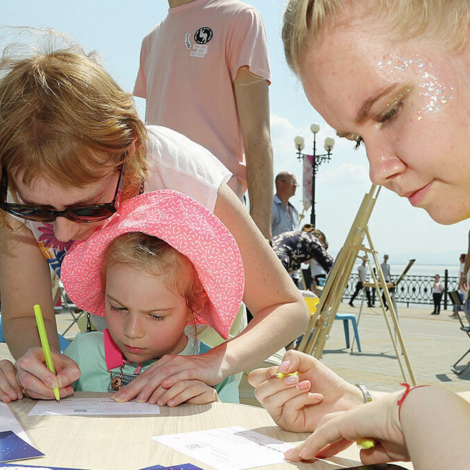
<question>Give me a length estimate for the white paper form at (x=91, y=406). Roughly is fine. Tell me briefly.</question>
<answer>Probably 0.2 m.</answer>
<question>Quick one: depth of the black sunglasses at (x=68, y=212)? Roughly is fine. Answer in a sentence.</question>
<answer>It's about 1.5 m away.</answer>
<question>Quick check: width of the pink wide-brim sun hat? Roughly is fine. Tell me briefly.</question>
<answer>Best guess: 0.3 m.</answer>
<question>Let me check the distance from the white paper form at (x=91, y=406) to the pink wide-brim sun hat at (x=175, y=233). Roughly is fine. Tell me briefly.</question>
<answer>Best guess: 0.3 m.</answer>
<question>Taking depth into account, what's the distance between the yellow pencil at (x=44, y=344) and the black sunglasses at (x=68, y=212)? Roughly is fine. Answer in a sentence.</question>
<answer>They're about 0.2 m apart.</answer>
